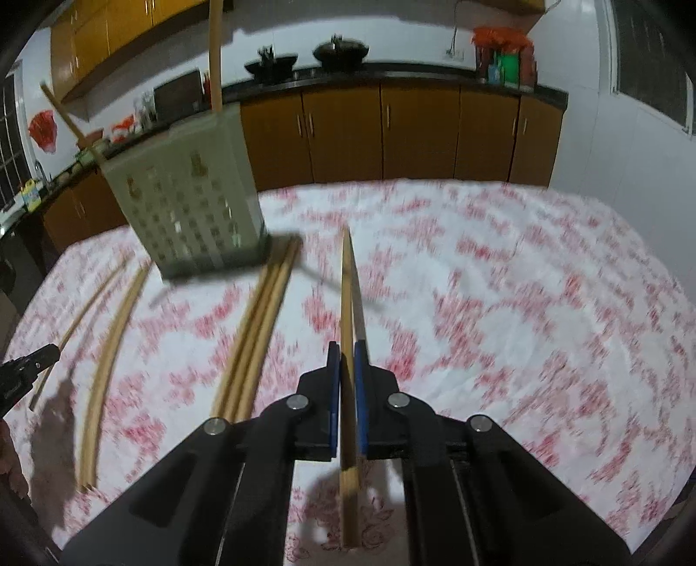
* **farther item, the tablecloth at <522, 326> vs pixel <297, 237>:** Pixel <297, 237>
